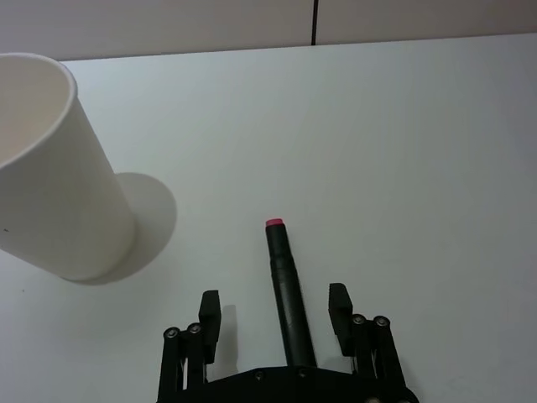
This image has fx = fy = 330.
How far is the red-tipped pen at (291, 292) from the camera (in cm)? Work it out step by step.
Actual size: about 1.6 cm
Edges: (275, 296), (300, 291)
Size in the image = sqrt((300 - 275)^2 + (296 - 291)^2) = 25 px
Depth = focal length * actual size / size in the image = 330 * 1.6 / 25 = 21.1 cm
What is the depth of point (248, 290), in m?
0.220
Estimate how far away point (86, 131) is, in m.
0.156
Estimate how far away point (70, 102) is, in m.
0.142
